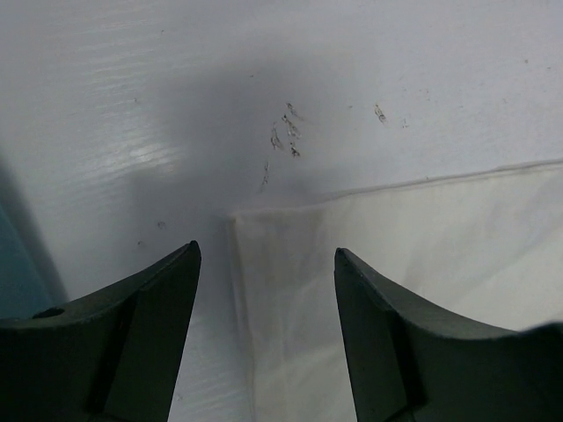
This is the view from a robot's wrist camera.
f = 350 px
What's the range from the camera to pixel (430, 82) (millimeters)? -> It's roughly 172 mm from the lens.
Ranking pixel (130, 393) and pixel (493, 151) by distance from the camera, which comes out farther? -> Pixel (493, 151) sits farther back.
In this picture, how far from the camera is pixel (143, 323) (millimeters)? -> 90 mm, roughly.
